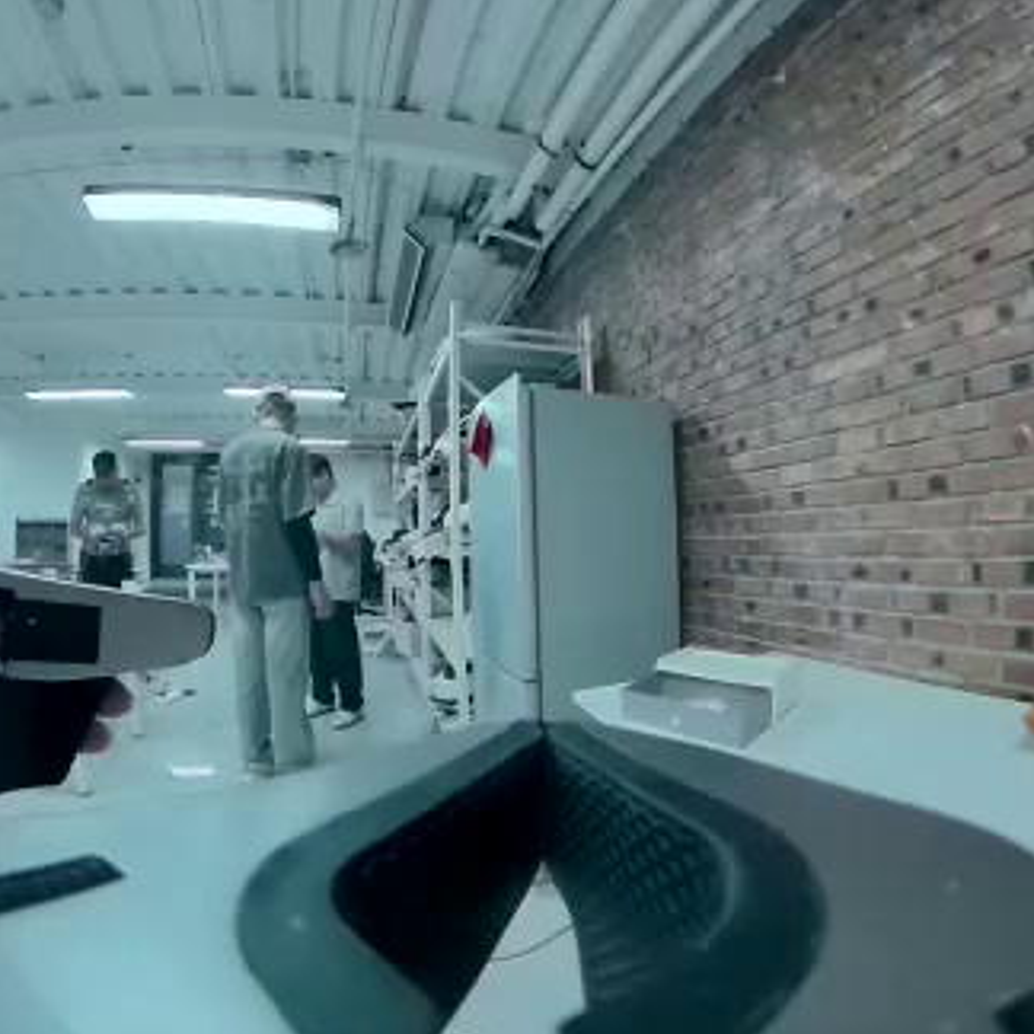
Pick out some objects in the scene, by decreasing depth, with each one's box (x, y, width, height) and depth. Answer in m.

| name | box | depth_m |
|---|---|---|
| white metal shelf | [393, 303, 201, 421] | 2.096 |
| ceiling light | [83, 188, 258, 45] | 1.561 |
| white refrigerator | [469, 377, 211, 344] | 1.348 |
| white box | [657, 648, 147, 76] | 0.746 |

